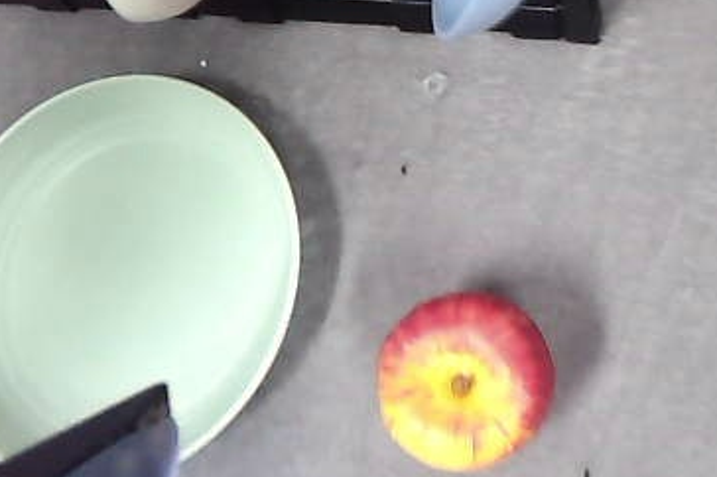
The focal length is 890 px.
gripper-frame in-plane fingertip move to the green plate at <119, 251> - 18.2 cm to the left and 9.8 cm down
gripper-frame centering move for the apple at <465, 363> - 0.4 cm to the left and 9.3 cm down
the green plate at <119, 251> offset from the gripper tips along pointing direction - 30.5 cm
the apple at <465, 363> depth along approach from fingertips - 18.0 cm
